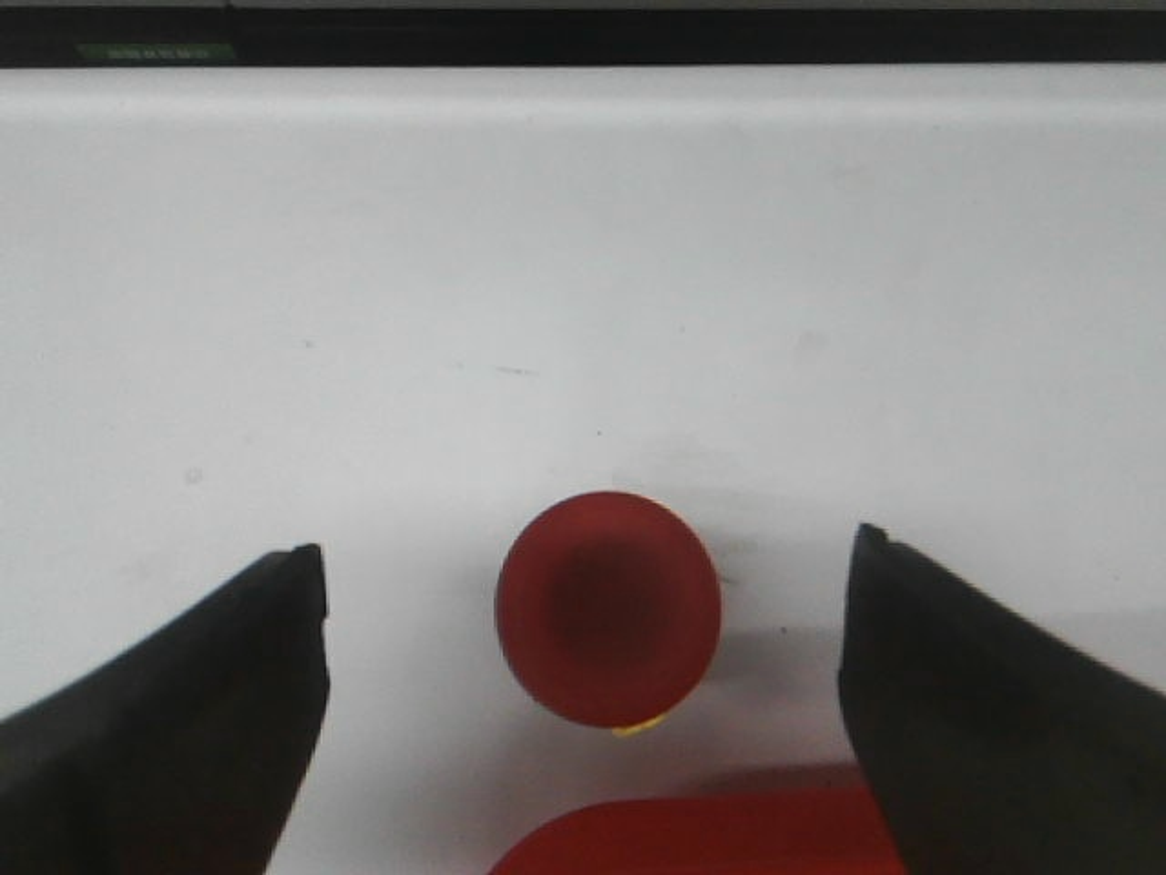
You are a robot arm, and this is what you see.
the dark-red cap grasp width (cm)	3.7
